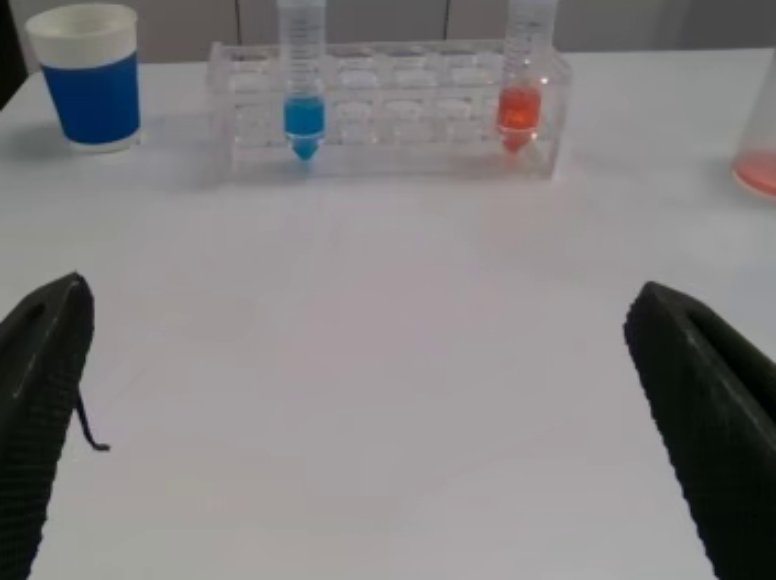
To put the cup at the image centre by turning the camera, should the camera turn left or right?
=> Left.
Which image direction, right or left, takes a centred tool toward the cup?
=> Left.
